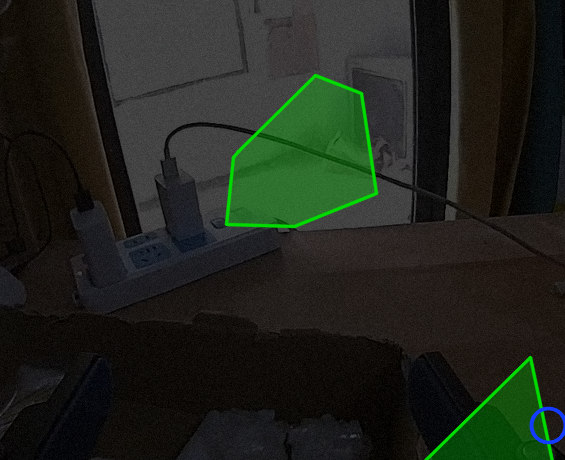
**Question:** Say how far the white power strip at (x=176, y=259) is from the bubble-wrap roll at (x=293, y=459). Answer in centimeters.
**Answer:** Approximately 23.2 centimetres.

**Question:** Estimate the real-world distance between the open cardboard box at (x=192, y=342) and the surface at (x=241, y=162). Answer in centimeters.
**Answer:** Approximately 186.9 centimetres.

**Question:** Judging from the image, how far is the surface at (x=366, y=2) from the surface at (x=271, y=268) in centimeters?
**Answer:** Approximately 142.4 centimetres.

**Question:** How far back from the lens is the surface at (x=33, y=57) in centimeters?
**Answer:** Approximately 45.6 centimetres.

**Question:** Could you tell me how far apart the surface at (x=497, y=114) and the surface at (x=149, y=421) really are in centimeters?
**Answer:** Approximately 85.2 centimetres.

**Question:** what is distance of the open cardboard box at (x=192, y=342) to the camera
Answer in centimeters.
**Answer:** Approximately 24.3 centimetres.

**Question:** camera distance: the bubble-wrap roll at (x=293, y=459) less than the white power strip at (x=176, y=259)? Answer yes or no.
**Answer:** Yes.

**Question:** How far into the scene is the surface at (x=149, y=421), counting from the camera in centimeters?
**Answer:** Approximately 26.4 centimetres.

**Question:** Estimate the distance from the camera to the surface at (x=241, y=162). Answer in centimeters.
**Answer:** Approximately 207.2 centimetres.

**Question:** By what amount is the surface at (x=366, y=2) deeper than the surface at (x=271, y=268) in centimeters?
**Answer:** Approximately 109.8 centimetres.

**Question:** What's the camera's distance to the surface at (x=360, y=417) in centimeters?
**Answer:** Approximately 24.0 centimetres.

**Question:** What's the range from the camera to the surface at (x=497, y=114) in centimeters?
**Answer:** Approximately 84.6 centimetres.

